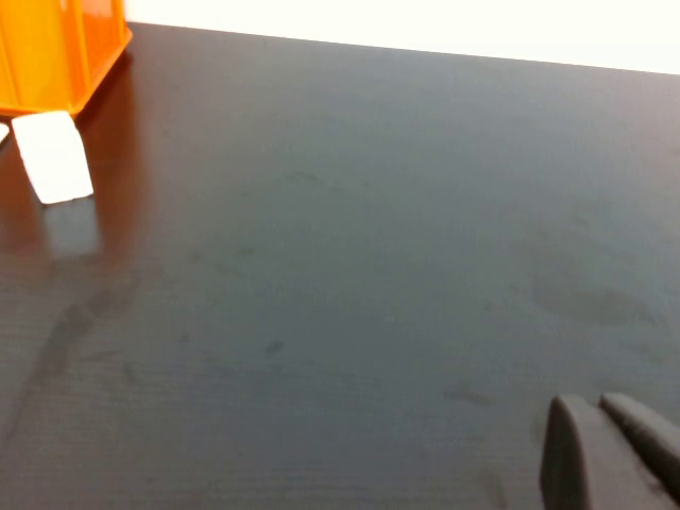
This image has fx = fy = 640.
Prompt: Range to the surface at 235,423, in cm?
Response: 23.6cm

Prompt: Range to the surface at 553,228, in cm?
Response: 35.5cm

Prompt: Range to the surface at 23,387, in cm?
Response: 23.9cm

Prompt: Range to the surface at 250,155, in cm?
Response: 37.9cm

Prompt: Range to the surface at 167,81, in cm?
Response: 44.1cm

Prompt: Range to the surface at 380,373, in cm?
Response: 26.3cm

